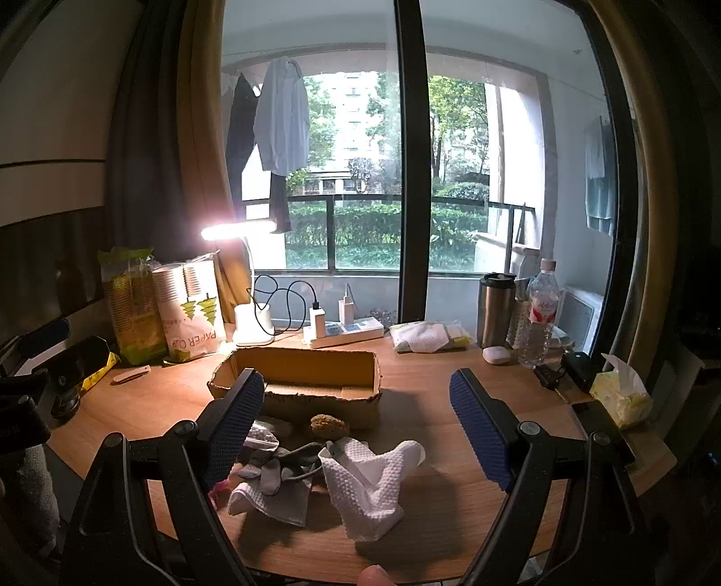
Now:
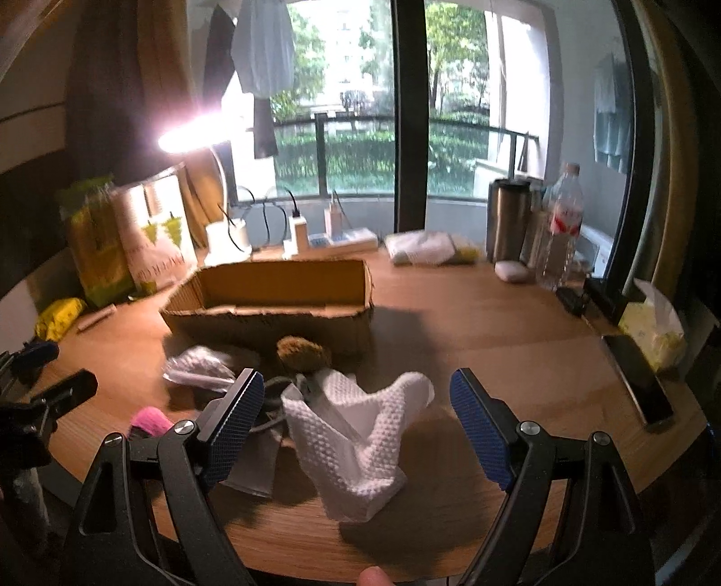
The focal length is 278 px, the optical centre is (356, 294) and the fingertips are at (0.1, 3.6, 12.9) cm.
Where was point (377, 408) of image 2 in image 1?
[384, 464]
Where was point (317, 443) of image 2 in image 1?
[344, 485]
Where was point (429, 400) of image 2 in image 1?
[421, 460]
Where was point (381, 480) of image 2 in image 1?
[386, 510]
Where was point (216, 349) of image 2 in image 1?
[260, 419]
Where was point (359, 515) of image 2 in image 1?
[370, 535]
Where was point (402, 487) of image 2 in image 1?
[400, 518]
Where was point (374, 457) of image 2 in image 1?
[381, 495]
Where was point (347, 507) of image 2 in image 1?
[363, 529]
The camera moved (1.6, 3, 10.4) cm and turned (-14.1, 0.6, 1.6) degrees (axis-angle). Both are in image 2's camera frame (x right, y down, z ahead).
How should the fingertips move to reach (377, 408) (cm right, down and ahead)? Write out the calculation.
Match in image 1: (384, 464)
Lens distortion: too large to triangulate
Estimated depth ≈ 19.6 cm
Right of the camera ≈ 1.6 cm
Down from the camera ≈ 8.6 cm
Offset = (right, down, depth) − fingertips = (1.6, 8.6, 19.6) − (0.1, 3.6, 12.9) = (1.5, 5.0, 6.7) cm
If I closed now, would that point be between the fingertips? no
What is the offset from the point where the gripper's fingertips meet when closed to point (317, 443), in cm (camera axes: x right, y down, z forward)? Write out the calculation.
Match in image 1: (344, 485)
Lens distortion: too large to triangulate
Estimated depth ≈ 16.7 cm
Right of the camera ≈ -2.6 cm
Down from the camera ≈ 10.0 cm
Offset = (right, down, depth) − fingertips = (-2.6, 10.0, 16.7) − (0.1, 3.6, 12.9) = (-2.7, 6.4, 3.8) cm
If I closed now, would that point be between the fingertips? no
